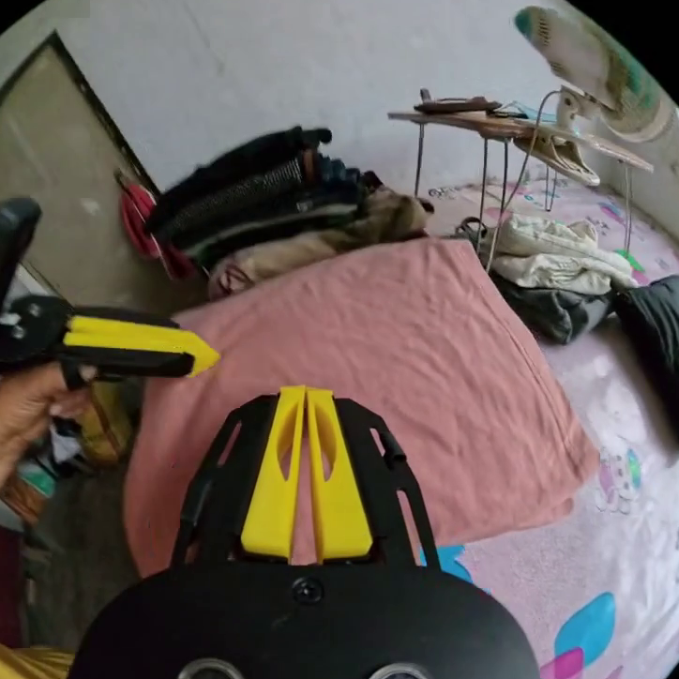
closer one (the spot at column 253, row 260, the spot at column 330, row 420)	The spot at column 330, row 420
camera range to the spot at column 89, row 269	81.9cm
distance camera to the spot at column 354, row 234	64.3cm
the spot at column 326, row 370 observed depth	24.7cm
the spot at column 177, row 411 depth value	23.2cm
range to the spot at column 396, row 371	24.2cm
